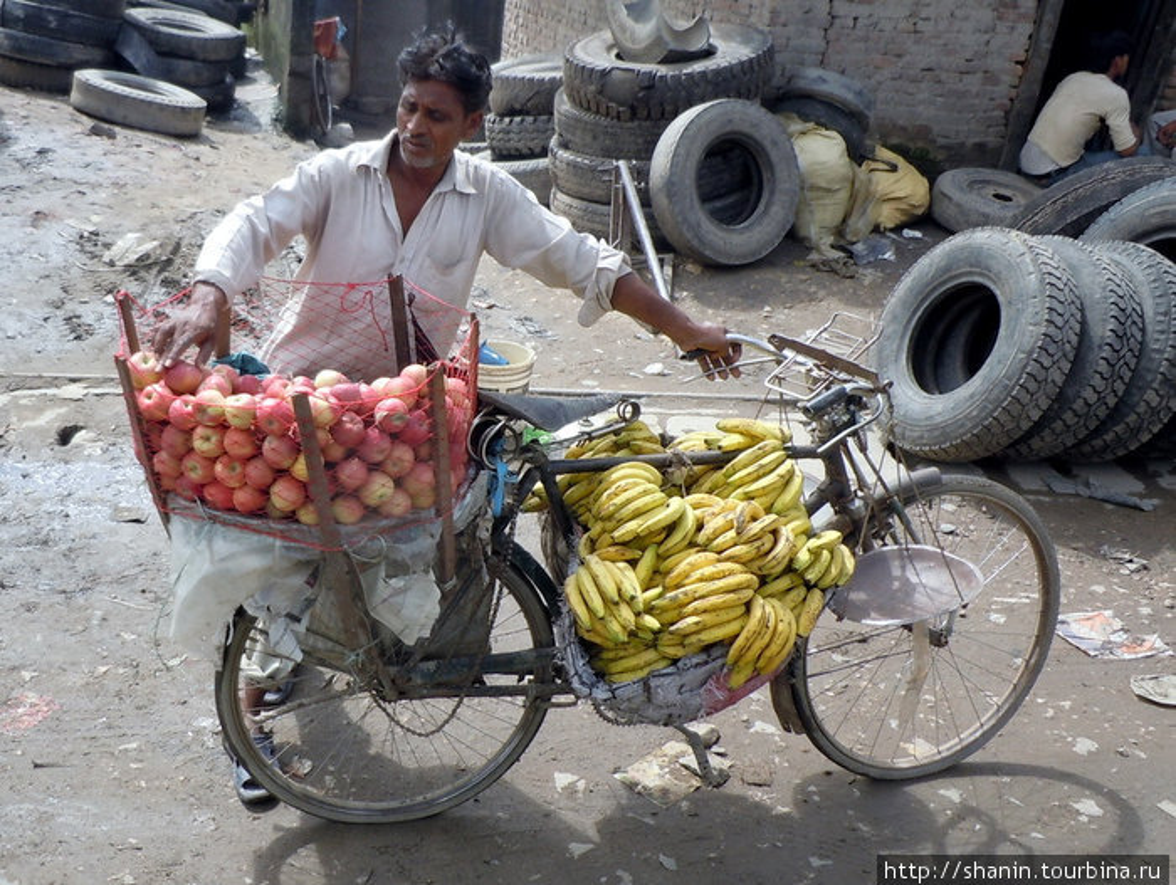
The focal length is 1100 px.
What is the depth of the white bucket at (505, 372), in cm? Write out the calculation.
Edge pixels: (478, 365), (534, 365)
Real size ≈ 25.9 cm
Size in the image = 534 - 478 = 56 px
Distance = focal length * real size / size in the image = 1100 * 25.9 / 56 = 508.8 cm
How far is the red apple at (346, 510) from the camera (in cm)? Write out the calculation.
Edge pixels: (332, 510), (365, 510)
Real size ≈ 7.4 cm
Size in the image = 365 - 332 = 33 px
Distance = focal length * real size / size in the image = 1100 * 7.4 / 33 = 246.7 cm
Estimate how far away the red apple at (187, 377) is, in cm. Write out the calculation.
Edge pixels: (163, 377), (205, 377)
Real size ≈ 9.3 cm
Size in the image = 205 - 163 = 42 px
Distance = focal length * real size / size in the image = 1100 * 9.3 / 42 = 243.6 cm
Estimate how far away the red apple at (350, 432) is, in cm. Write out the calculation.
Edge pixels: (348, 412), (348, 448)
Real size ≈ 8.1 cm
Size in the image = 448 - 412 = 36 px
Distance = focal length * real size / size in the image = 1100 * 8.1 / 36 = 247.5 cm
